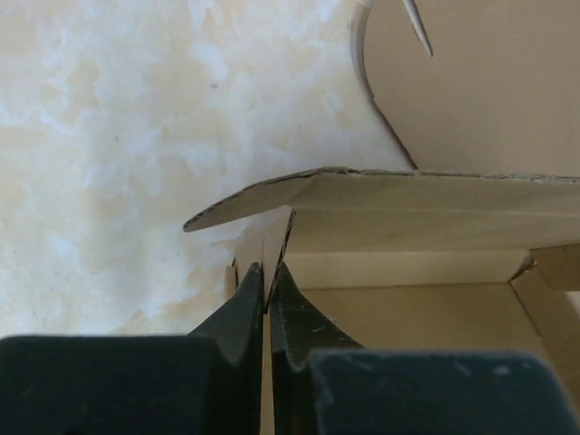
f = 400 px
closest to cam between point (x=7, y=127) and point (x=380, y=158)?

point (x=7, y=127)

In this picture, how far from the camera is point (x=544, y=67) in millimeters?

314

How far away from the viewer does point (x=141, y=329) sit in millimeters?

221

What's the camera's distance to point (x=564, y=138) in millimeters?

320

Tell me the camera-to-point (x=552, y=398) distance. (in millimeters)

32

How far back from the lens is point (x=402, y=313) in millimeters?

254

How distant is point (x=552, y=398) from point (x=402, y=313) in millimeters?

231

